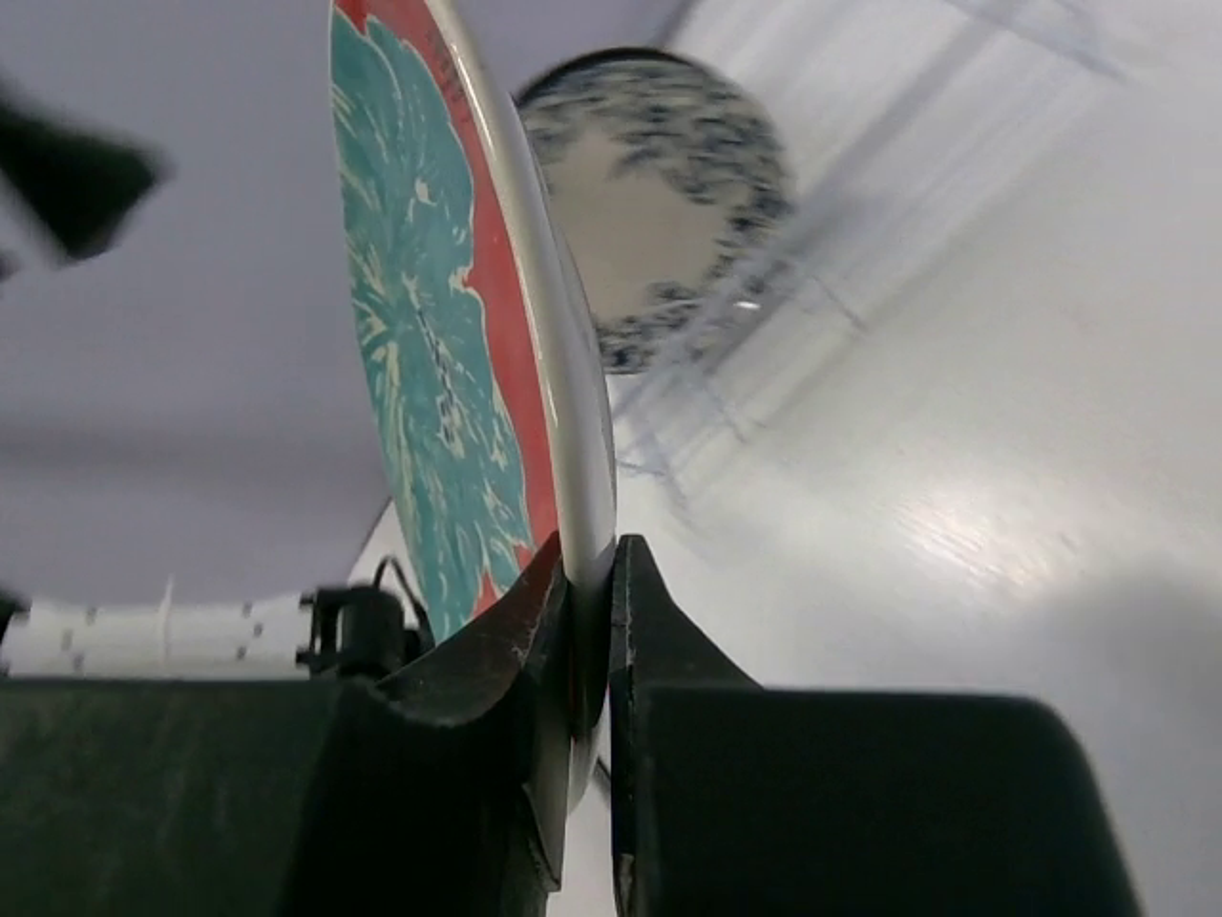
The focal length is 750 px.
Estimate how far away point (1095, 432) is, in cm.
36.2
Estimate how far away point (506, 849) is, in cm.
6.4
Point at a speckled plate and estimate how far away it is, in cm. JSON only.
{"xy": [659, 213], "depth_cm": 50.1}
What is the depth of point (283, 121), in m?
0.69
